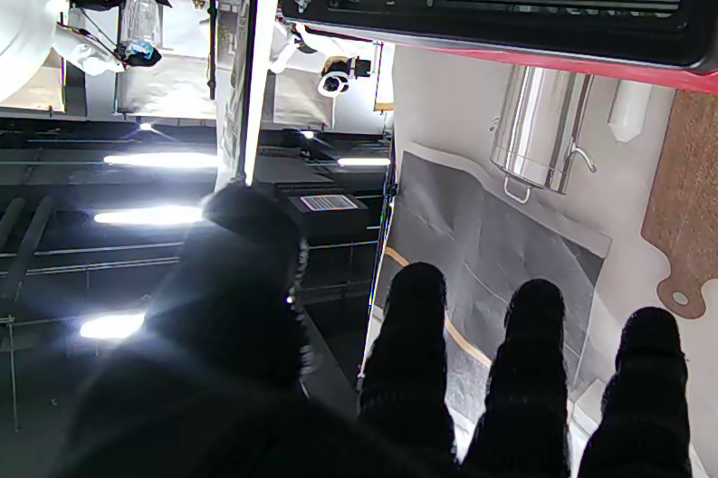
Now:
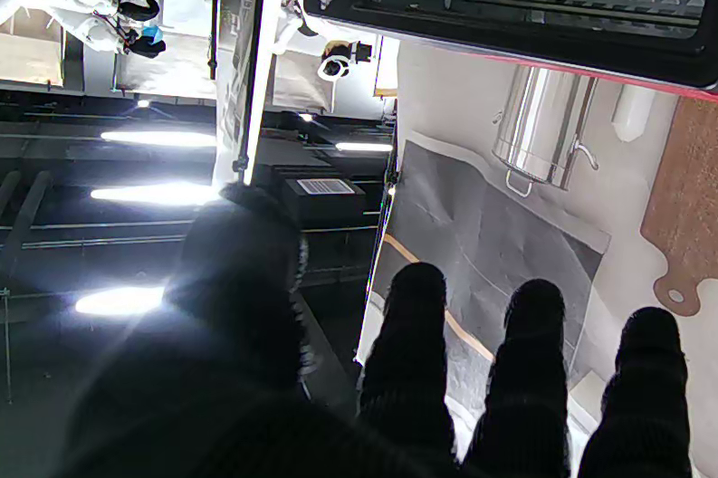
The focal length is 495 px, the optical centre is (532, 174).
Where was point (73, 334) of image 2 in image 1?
[79, 359]
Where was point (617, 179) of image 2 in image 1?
[615, 181]
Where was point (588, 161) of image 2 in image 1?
[586, 164]
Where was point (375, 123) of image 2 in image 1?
[376, 138]
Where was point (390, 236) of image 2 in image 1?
[391, 249]
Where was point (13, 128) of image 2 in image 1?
[16, 155]
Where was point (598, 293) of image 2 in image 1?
[600, 299]
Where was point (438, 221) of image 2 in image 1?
[438, 232]
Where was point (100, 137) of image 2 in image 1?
[103, 161]
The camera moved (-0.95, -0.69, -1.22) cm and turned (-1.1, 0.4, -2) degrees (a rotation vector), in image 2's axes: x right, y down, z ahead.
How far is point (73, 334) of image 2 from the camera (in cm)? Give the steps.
Same point in image 1: (79, 359)
Lens distortion: small
Corrected for the turn = (79, 359) rotated by (1.1, -0.4, 2) degrees = (70, 333)
Disparity in x = 70 - 73 = -3 px, too small to triangulate
Estimated depth ~ 269.0 cm
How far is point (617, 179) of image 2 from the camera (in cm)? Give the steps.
Same point in image 1: (615, 181)
Lens distortion: small
Corrected for the turn = (615, 181) rotated by (1.1, -0.4, 2) degrees = (611, 174)
Disparity in x = 611 - 617 = -6 px, too small to triangulate
Estimated depth ~ 64.5 cm
